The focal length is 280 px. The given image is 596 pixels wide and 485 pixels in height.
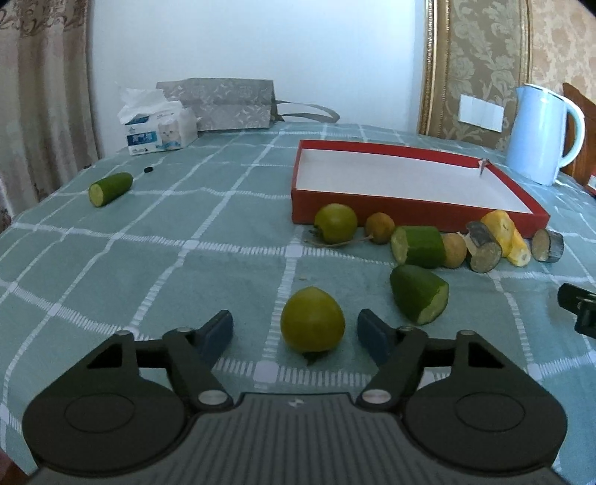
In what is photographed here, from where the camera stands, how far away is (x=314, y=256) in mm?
217

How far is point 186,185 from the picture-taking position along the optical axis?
0.34 m

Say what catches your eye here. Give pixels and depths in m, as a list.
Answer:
- tissue pack (160, 129): 0.460 m
- green round fruit (312, 320): 0.137 m
- red tray (373, 209): 0.246 m

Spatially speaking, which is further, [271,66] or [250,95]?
[271,66]

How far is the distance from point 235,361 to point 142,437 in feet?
0.34

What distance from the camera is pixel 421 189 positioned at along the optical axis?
33.0 centimetres

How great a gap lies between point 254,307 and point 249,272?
0.04 metres

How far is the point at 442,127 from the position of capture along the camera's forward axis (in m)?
0.71

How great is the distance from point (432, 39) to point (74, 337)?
0.94 m

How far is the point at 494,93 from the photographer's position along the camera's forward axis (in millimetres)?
611

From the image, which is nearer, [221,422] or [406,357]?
[221,422]

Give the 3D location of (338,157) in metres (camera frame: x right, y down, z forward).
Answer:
(0.062, -0.135, 0.397)

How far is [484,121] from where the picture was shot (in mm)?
669

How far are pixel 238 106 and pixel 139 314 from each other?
0.54m

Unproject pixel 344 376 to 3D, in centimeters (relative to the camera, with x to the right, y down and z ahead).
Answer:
(2.6, 6.8, 13.6)

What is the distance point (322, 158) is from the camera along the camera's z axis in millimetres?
396

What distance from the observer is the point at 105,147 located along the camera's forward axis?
3.092 feet
